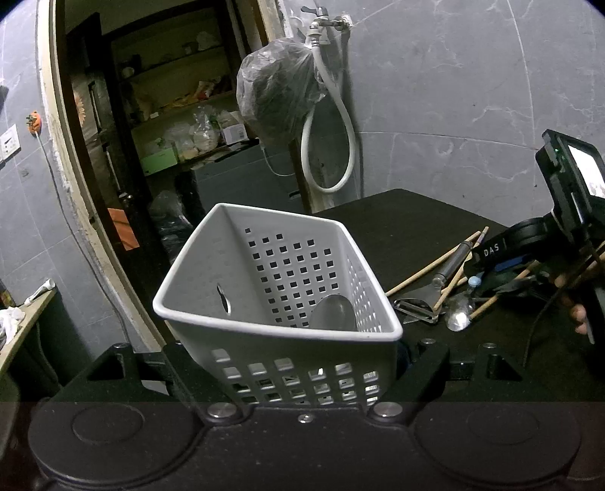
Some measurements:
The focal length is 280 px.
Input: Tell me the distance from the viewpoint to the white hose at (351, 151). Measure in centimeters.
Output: 78.7 centimeters.
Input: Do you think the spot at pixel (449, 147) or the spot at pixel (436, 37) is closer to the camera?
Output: The spot at pixel (436, 37).
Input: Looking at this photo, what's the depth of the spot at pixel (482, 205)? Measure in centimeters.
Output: 45.9 centimeters.
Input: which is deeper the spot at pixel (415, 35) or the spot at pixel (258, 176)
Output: The spot at pixel (258, 176).
